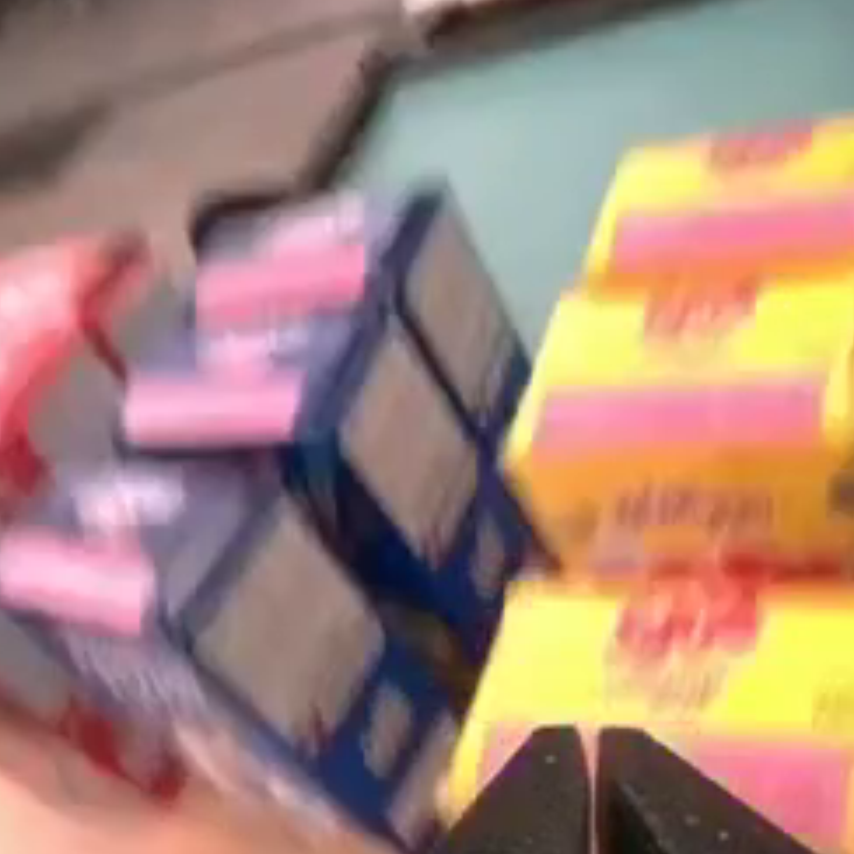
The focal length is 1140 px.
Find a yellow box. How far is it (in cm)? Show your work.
Position in the image: (729, 442)
Edge pixels: (718, 286), (743, 565)
Apparent span = sqrt((743 - 718)^2 + (565 - 286)^2) = 280 px
Actual span: about 5.3 cm
Depth = focal length * actual span / apparent span = 1140 * 5.3 / 280 = 21.6 cm
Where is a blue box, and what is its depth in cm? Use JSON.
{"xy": [309, 393], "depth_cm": 25.8}
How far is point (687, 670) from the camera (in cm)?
17.2
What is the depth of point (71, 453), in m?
0.32
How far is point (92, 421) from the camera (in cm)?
33.1
